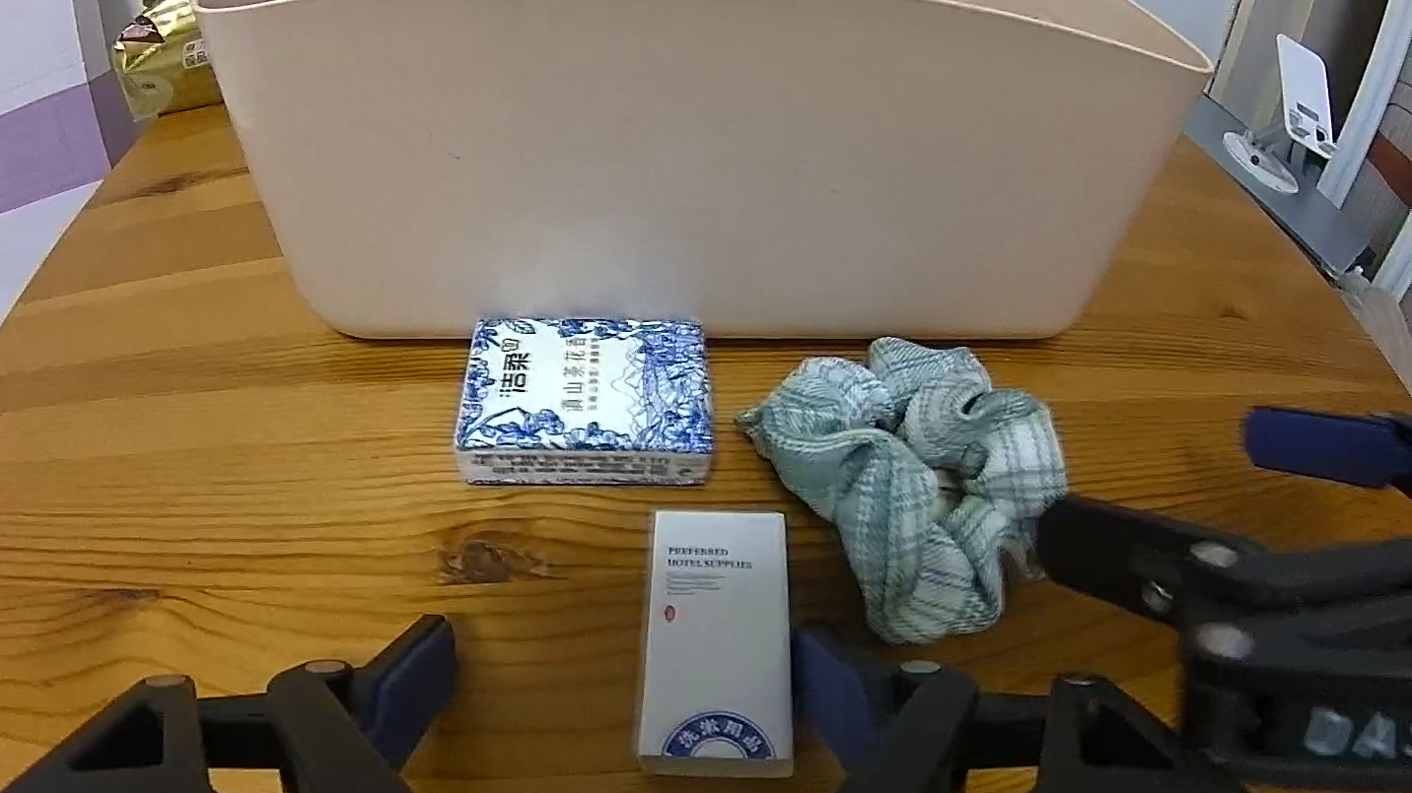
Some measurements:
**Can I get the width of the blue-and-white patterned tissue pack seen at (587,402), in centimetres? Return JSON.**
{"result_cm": 6.3}

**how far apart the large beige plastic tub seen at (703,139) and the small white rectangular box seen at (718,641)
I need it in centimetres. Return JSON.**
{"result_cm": 11.2}

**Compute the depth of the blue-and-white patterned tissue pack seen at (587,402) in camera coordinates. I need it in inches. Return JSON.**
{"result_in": 7.1}

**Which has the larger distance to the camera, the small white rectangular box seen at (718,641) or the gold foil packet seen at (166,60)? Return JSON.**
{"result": "gold foil packet"}

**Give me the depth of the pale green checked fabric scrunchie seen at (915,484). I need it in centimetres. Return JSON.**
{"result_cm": 15.1}

